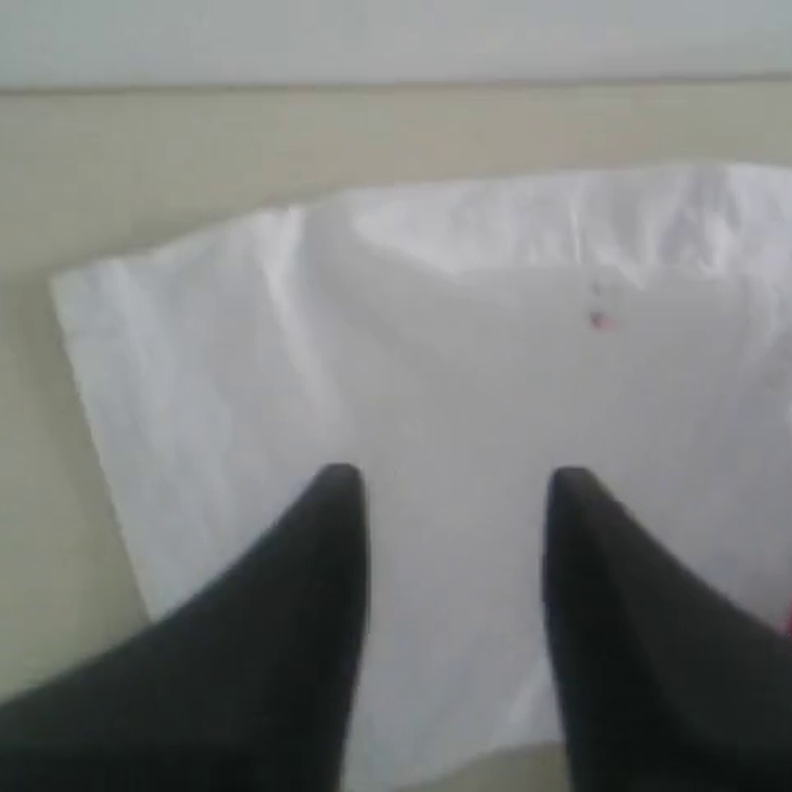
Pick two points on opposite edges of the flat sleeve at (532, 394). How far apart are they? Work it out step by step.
Actual size: about 18.7 cm
Opposite edges: (524, 177), (547, 742)
Apparent size = sqrt((547 - 524)^2 + (742 - 177)^2) = 565 px
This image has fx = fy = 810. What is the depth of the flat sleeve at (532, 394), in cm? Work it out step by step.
Depth = focal length * actual size / apparent size = 810 * 18.7 / 565 = 26.8 cm
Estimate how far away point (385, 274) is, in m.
0.27
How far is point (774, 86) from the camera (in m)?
0.32
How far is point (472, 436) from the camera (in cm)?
26.6
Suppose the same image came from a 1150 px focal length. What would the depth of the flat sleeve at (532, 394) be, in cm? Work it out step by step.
Depth = focal length * actual size / apparent size = 1150 * 18.7 / 565 = 38.1 cm
